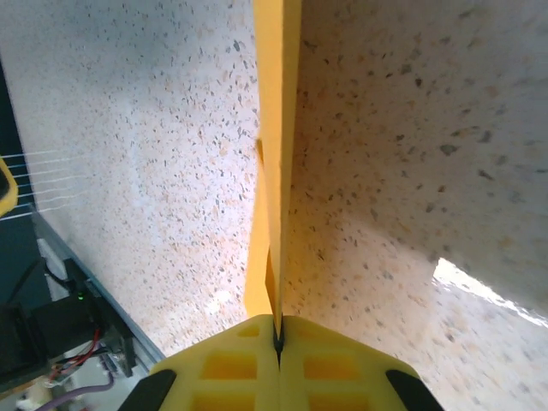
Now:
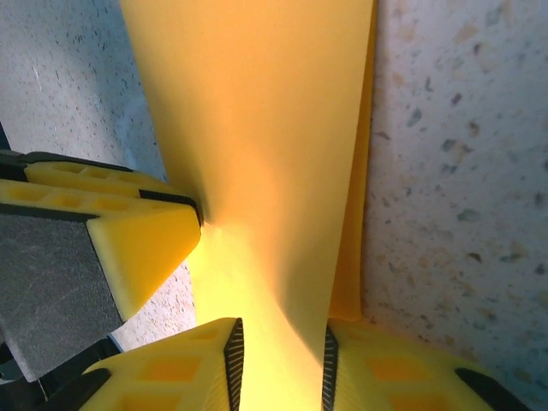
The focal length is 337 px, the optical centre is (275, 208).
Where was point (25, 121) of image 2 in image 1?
[41, 54]
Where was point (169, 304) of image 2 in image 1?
[203, 212]
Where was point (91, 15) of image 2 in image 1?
out of view
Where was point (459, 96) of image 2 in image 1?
out of view
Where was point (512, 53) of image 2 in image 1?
out of view
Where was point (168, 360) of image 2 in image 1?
on the gripper
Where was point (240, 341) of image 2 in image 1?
on the gripper
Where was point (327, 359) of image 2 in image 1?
on the gripper
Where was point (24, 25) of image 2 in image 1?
out of view
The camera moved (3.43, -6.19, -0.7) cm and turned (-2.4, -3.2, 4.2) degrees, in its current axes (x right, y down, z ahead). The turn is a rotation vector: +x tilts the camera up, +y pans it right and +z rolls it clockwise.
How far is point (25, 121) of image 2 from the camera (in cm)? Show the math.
Same point in image 1: (41, 54)
Lens distortion: small
Corrected for the turn = (41, 54) rotated by (2.4, 3.2, -4.2) degrees = (53, 59)
Shift in y = 59 − 121 = -62 px
Pixels from centre = 59 − 208 = -149 px
Depth = (focal length × move down − pixels from centre × move ahead) ÷ shift = (337 × (-6.19) − (-149) × (-0.7)) ÷ (-62) = (-2086.03 − 104.3) ÷ (-62) = -2190.33 ÷ (-62) = 35.3 cm
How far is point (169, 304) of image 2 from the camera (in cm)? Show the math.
Same point in image 1: (203, 212)
Lens distortion: small
Corrected for the turn = (203, 212) rotated by (2.4, 3.2, -4.2) degrees = (222, 202)
Shift in y = 202 − 304 = -102 px
Pixels from centre = 202 − 208 = -6 px
Depth = (focal length × move down − pixels from centre × move ahead) ÷ shift = (337 × (-6.19) − (-6) × (-0.7)) ÷ (-102) = (-2086.03 − 4.2) ÷ (-102) = -2090.23 ÷ (-102) = 20.5 cm
